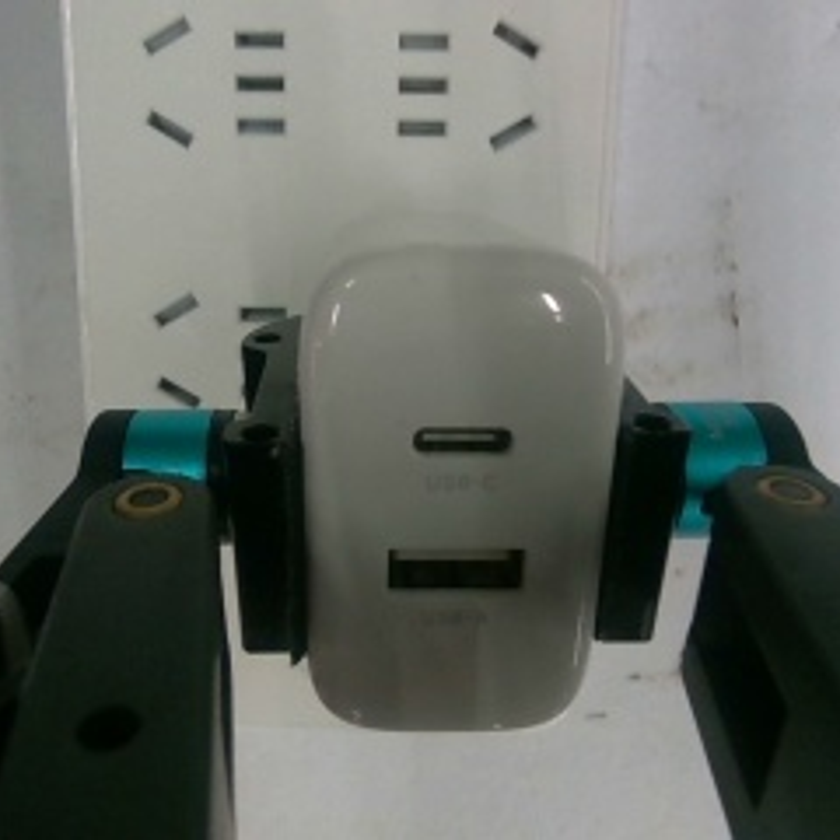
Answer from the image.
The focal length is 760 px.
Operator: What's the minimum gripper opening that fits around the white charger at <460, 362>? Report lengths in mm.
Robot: 33 mm, roughly.
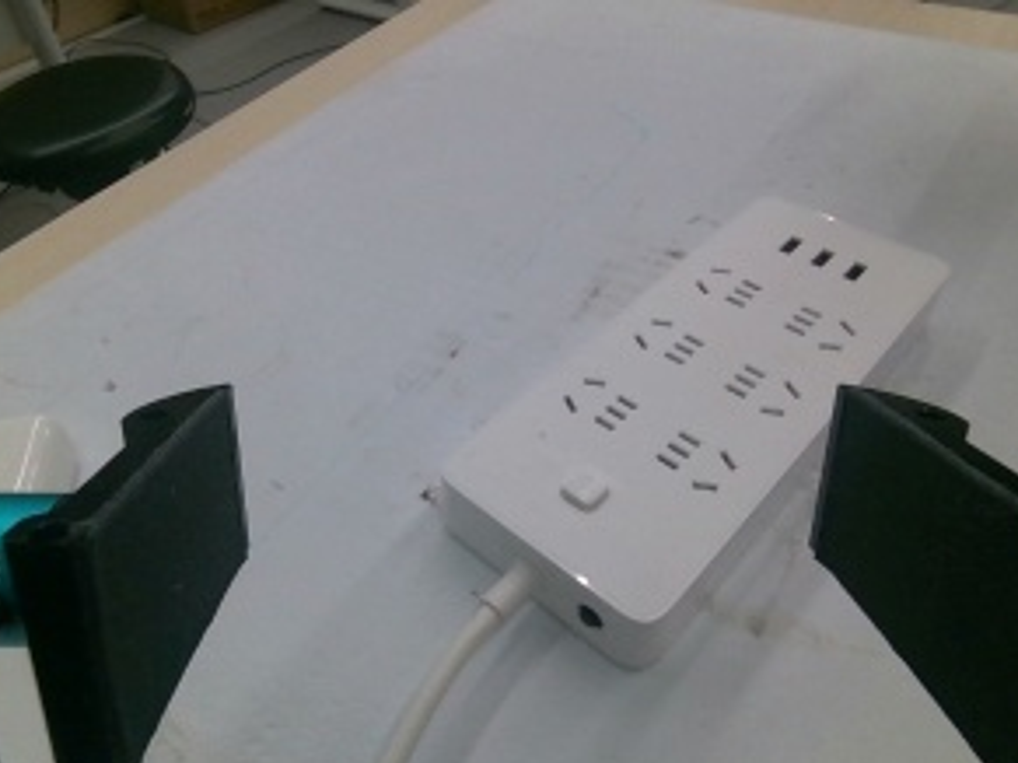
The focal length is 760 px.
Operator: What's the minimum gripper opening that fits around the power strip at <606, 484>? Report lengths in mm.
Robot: 85 mm, roughly.
